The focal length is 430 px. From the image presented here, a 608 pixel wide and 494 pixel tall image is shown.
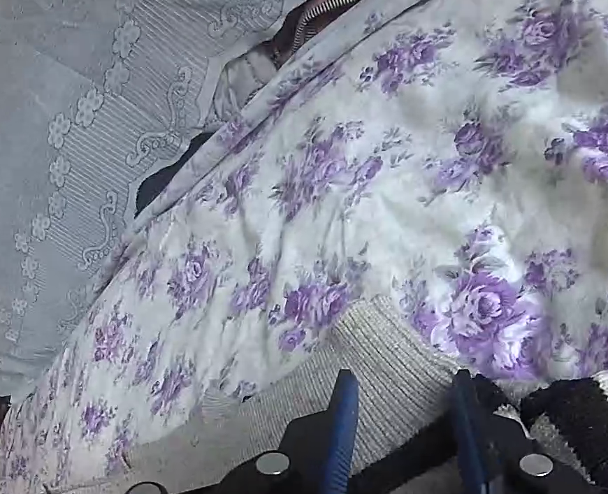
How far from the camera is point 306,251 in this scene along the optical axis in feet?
0.765

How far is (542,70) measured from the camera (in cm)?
17.6

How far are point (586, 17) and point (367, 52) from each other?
6.02 inches

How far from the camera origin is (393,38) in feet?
0.873

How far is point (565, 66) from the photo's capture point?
0.534ft

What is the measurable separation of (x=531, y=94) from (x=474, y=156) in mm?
42

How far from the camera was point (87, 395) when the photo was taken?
0.408m

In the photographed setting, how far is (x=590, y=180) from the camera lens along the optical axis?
11.9cm

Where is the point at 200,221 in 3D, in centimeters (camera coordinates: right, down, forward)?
(-9.3, -2.3, 37.4)

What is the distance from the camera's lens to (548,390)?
8.6cm

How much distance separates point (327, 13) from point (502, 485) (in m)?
0.469

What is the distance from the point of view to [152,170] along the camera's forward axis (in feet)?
1.922

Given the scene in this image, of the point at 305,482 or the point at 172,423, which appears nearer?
the point at 305,482

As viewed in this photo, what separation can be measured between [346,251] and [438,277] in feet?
0.188

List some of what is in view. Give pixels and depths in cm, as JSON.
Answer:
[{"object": "ribbed hem", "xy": [381, 358], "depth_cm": 12.5}]

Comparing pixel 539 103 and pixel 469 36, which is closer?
pixel 539 103

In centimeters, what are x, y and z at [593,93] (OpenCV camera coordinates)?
(11.5, -6.7, 14.0)

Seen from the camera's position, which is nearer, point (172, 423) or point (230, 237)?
point (172, 423)
